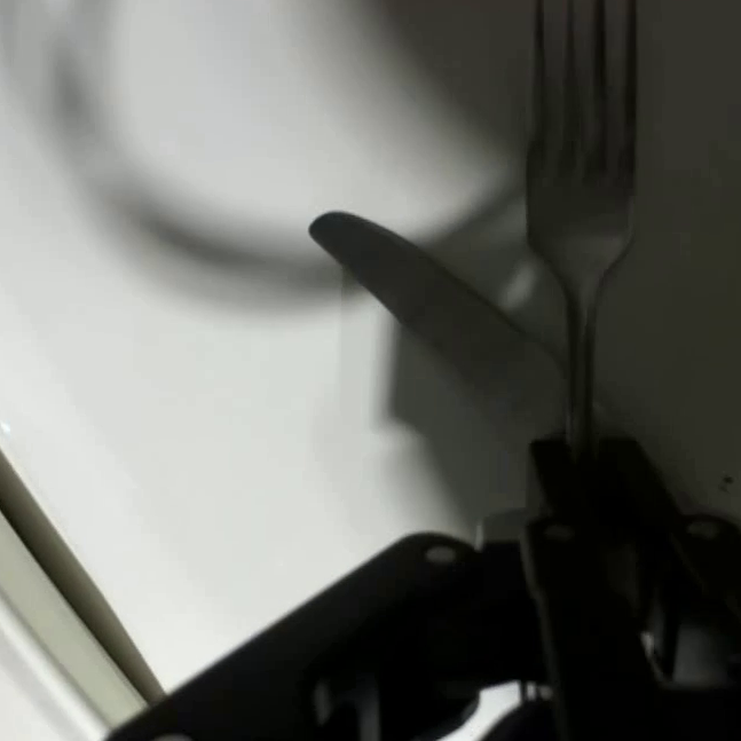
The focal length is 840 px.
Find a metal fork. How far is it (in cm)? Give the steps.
Location: (584, 100)
Edge pixels: (527, 214), (632, 218)
Size in the image = √((632 - 527)² + (218 - 214)²) = 105 px
Real size ≈ 2.2 cm
Distance = focal length · real size / size in the image = 840 · 2.2 / 105 = 17.6 cm
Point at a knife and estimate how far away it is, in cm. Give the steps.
Location: (507, 369)
Edge pixels: (351, 214), (558, 423)
Size in the image = √((558 - 351)² + (423 - 214)²) = 294 px
Real size ≈ 6.6 cm
Distance = focal length · real size / size in the image = 840 · 6.6 / 294 = 18.9 cm
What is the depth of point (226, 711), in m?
0.089
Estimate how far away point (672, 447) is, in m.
0.179
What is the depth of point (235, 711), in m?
0.089
